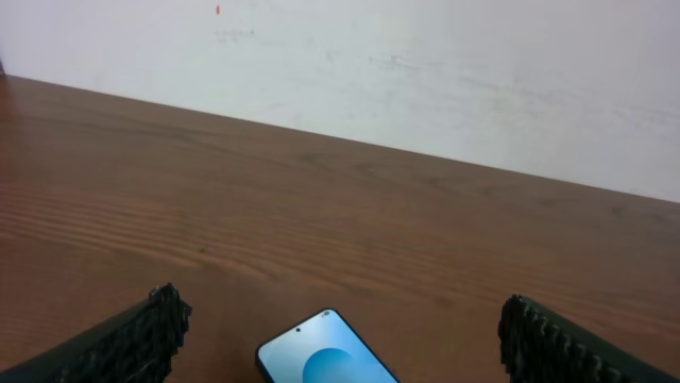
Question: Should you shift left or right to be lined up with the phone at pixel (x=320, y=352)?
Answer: Left

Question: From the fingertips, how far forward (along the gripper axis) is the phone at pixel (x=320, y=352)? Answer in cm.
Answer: 10.5 cm

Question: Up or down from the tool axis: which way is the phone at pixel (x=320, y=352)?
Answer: Down

